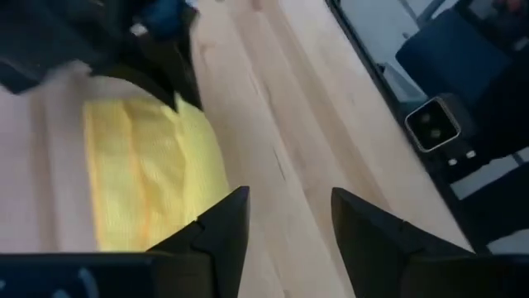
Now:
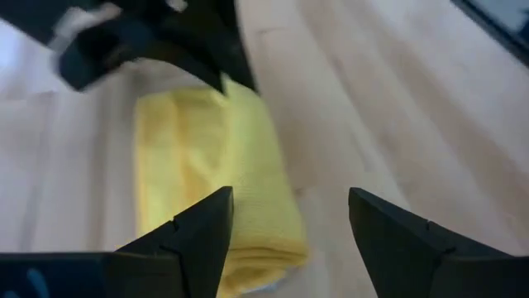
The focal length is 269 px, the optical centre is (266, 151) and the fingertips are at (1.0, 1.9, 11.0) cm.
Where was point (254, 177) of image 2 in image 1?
[212, 187]
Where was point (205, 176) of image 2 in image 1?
[161, 184]
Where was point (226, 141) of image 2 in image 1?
[179, 153]
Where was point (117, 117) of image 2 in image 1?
[60, 120]
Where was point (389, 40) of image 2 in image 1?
[305, 70]
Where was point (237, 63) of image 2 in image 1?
[192, 89]
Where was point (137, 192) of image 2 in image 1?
[93, 196]
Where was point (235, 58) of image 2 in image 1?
[190, 85]
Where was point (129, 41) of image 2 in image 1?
[95, 61]
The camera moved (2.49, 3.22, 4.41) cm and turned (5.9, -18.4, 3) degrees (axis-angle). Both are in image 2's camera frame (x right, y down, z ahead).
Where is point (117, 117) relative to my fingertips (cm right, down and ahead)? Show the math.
Match in image 1: (60, 120)
Lens distortion: small
Without the rotation = (60, 120) rotated by (-5.9, 18.4, -3) degrees = (173, 158)
Disparity in x = 173 - 117 = 56 px
Pixels from centre = 173 - 266 = -93 px
Depth = (focal length * move right - pixels from centre * move ahead) / disparity = (269 * 2.49 - (-93) * 4.41) / 56 = (669.81 - (-410.13)) / 56 = 1079.94 / 56 = 19.3 cm
Right of the camera = (x - centre x) * depth / focal length = (117 - 266) * 19.3 / 269 = -10.7 cm
Down from the camera = (y - centre y) * depth / focal length = (117 - 151) * 19.3 / 269 = -2.4 cm
Offset = (right, down, depth) - fingertips = (-10.7, -2.4, 19.3) - (1.0, 1.9, 11.0) = (-11.7, -4.3, 8.3) cm
Is that point where the fingertips would close? no
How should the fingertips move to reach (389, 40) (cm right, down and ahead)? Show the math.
Match in image 1: (305, 70)
Lens distortion: small
Without the rotation = (305, 70) rotated by (-5.9, 18.4, -3) degrees = (394, 89)
Disparity in y = 89 - 40 = 49 px
Pixels from centre = 89 - 151 = -62 px
Depth = (focal length * move down - pixels from centre * move ahead) / disparity = (269 * 3.22 - (-62) * 4.41) / 49 = (866.18 - (-273.42)) / 49 = 1139.6 / 49 = 23.3 cm
Right of the camera ~ 10.8 cm
Down from the camera ~ -9.7 cm
Offset = (right, down, depth) - fingertips = (10.8, -9.7, 23.3) - (1.0, 1.9, 11.0) = (9.8, -11.6, 12.3) cm
Is that point where the fingertips would close? no
